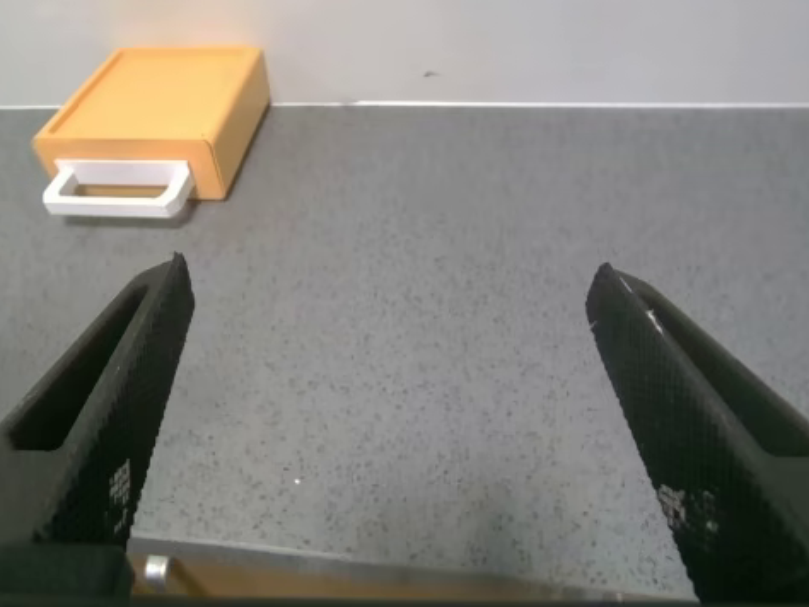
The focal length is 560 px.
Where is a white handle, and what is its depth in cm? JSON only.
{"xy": [144, 173], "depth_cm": 57.4}
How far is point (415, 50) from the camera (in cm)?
65.8
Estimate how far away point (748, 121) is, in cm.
62.0
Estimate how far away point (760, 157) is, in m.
0.575
